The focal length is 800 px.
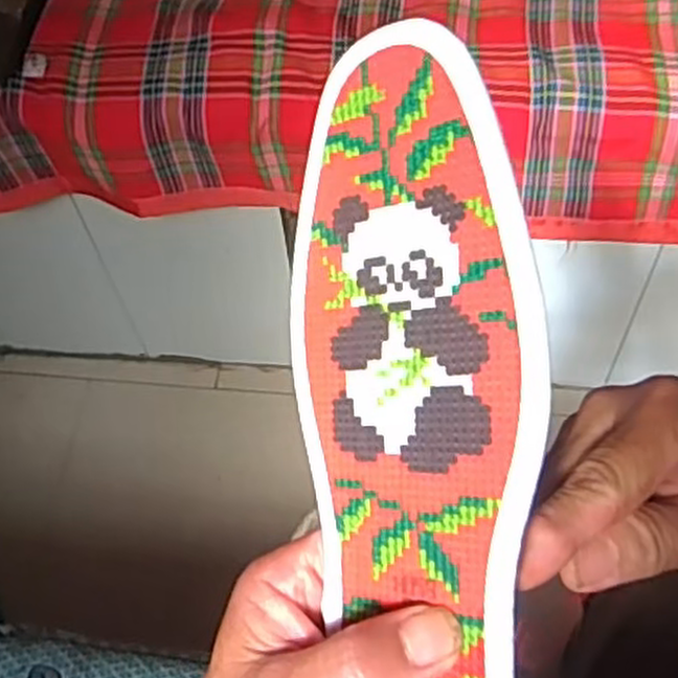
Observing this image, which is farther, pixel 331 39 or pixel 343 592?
pixel 331 39

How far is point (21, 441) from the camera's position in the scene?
1.264 meters

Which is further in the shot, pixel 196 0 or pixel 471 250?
pixel 196 0

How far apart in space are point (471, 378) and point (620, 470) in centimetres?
5.6

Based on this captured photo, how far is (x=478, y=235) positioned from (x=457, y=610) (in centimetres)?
9.4

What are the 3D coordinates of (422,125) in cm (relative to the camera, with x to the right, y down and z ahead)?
(2.1, -5.4, 21.1)

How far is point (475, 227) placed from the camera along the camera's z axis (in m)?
0.200

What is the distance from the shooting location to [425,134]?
0.211 meters

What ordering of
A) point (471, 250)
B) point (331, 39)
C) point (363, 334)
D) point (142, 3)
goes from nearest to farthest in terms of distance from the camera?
point (471, 250), point (363, 334), point (331, 39), point (142, 3)

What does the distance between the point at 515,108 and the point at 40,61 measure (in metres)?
0.492

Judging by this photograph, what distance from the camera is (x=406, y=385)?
0.212m

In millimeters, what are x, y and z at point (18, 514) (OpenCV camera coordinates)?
(-508, 279, 1232)

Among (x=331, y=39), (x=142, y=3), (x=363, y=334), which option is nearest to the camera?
(x=363, y=334)

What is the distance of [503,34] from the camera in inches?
32.78

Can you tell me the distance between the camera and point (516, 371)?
191mm

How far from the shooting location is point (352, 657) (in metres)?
0.189

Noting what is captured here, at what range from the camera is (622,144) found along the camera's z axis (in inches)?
31.38

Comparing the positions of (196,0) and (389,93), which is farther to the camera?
(196,0)

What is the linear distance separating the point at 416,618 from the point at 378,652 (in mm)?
14

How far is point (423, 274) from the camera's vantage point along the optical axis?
21.0 centimetres

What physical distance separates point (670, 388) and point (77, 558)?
1156 millimetres

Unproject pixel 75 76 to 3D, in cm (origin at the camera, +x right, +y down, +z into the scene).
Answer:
(-27.3, -26.9, 85.2)

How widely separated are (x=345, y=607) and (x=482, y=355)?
8.2cm
